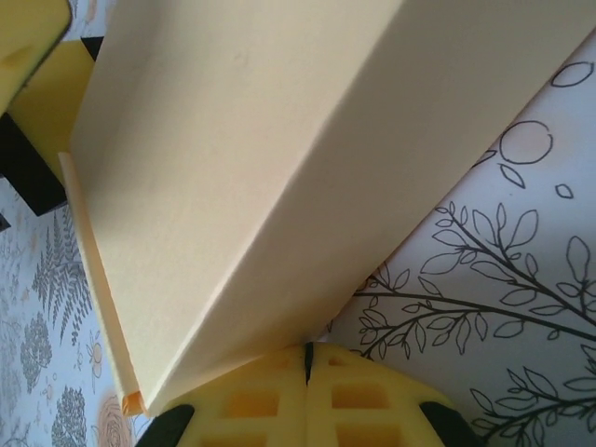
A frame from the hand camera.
Q: I'm trying to tell which is farther from the camera, the box located at 243,158 or the surface at 34,421.
A: surface at 34,421
Q: What depth does the camera see the surface at 458,112 at, in cm?
A: 6.1
Q: how far away is the surface at 17,335 from the camera in this shot
(Unit: cm)
A: 29.7
Q: Checking: how far is the surface at 482,161 from my camera right now, in cm?
A: 7.5
Q: From this vantage point, how far off is the surface at 3,307, in cm?
A: 33.7
